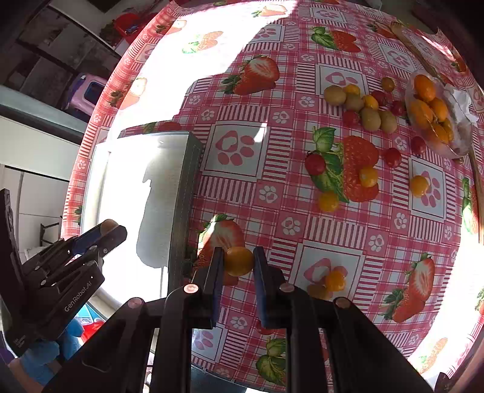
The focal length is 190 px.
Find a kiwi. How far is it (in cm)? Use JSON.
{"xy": [370, 118], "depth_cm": 14.5}
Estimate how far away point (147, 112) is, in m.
0.264
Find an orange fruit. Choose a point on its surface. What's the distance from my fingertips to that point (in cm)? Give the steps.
Where the fingertips would meet: at (239, 257), depth ≈ 12.9 cm
Orange fruit: at (239, 258), depth ≈ 11.4 cm
Ahead = object depth − fingertip depth = 11.4 − 12.9 = -1.5 cm
Right of the fingertips ≈ 0.0 cm
Down from the fingertips ≈ -0.4 cm
Straight-line distance = √(ahead² + right² + down²) = √((-1.5)² + 0.0² + (-0.4)²) = 1.6 cm
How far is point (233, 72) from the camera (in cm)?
22.4
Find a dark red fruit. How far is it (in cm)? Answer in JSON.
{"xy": [315, 164], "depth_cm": 16.6}
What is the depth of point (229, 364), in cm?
17.9
